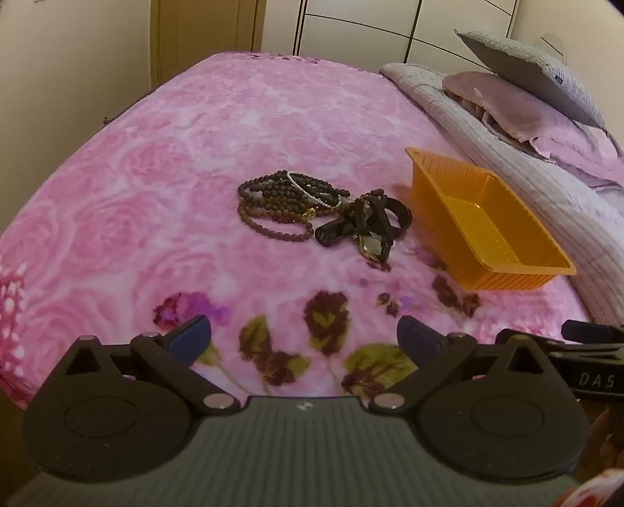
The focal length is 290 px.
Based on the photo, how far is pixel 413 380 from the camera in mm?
65

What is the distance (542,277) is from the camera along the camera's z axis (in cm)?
27.6

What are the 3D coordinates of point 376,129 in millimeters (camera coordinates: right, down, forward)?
(170, -275, 630)

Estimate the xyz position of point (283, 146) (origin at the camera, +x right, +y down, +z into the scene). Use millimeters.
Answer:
(-36, -171, 476)

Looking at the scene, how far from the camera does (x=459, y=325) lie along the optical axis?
252 millimetres

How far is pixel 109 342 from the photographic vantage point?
0.176 metres

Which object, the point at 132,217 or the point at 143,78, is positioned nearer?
the point at 132,217

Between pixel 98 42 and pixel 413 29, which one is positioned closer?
pixel 98 42

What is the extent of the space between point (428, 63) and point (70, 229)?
2515mm

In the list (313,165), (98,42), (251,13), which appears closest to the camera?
(313,165)

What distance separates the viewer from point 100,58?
3.803ft

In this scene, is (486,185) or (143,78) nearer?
(486,185)

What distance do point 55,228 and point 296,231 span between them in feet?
0.924

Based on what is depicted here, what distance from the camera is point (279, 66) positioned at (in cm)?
94.7

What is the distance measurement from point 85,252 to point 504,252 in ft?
1.774

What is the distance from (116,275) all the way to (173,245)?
6.5 cm

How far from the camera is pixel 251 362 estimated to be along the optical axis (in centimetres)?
19.5

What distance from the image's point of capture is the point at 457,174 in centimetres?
43.8

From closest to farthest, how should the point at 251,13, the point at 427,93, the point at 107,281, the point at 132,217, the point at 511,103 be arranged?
the point at 107,281
the point at 132,217
the point at 511,103
the point at 427,93
the point at 251,13

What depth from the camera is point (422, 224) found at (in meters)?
0.375

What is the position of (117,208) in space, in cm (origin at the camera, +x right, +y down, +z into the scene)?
(-21.3, -4.3, 28.0)

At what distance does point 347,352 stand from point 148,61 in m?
2.526

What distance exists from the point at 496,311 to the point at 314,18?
225.6 centimetres
